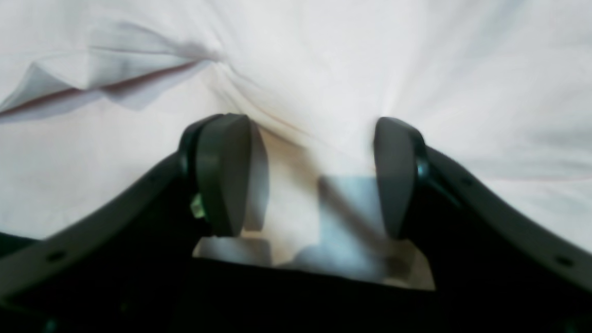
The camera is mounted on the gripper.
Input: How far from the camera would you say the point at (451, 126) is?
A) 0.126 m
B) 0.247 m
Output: A
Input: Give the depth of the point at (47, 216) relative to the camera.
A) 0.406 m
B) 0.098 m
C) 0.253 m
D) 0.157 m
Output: D
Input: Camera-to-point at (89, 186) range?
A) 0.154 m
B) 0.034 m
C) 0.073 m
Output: A
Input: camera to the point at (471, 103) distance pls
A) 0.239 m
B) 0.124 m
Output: B
